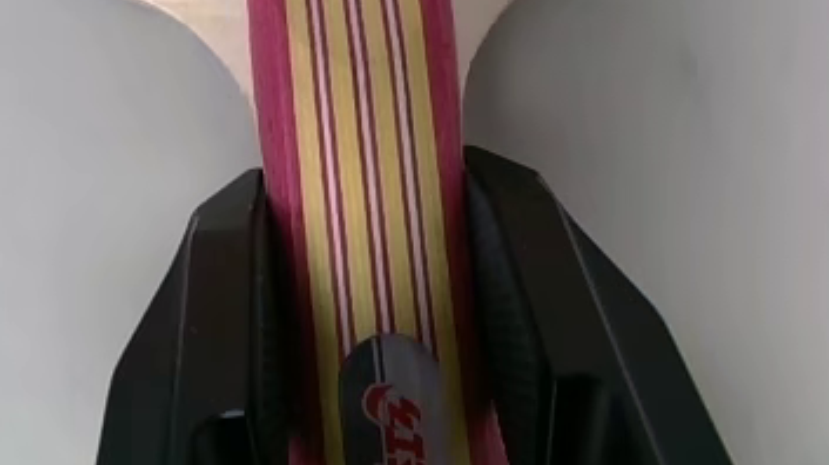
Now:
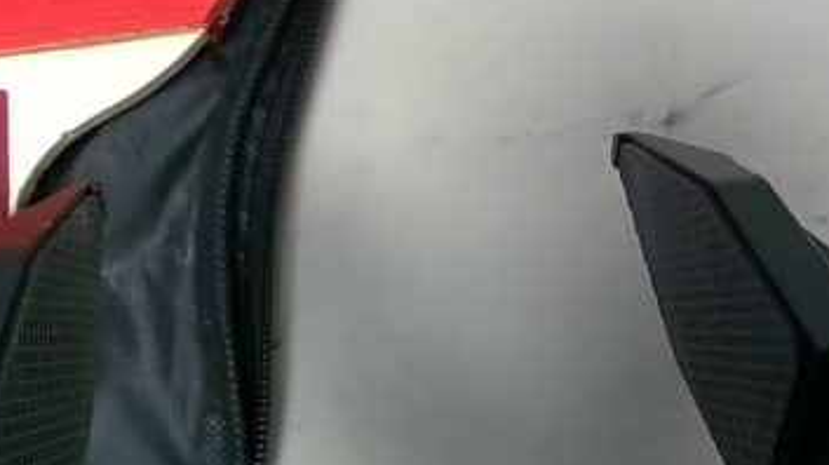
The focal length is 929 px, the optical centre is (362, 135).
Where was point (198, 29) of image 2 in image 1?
moved
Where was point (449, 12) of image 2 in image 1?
out of view
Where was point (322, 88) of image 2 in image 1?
out of view
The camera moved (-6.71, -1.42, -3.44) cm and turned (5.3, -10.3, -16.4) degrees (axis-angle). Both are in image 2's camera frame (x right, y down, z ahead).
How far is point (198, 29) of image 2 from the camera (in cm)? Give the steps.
Same point in image 1: it moved, so can't triangulate
Depth by eye ≈ 20.0 cm
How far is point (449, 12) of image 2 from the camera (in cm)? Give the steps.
Same point in image 1: out of view, so can't triangulate
Depth by eye ≈ 21.0 cm
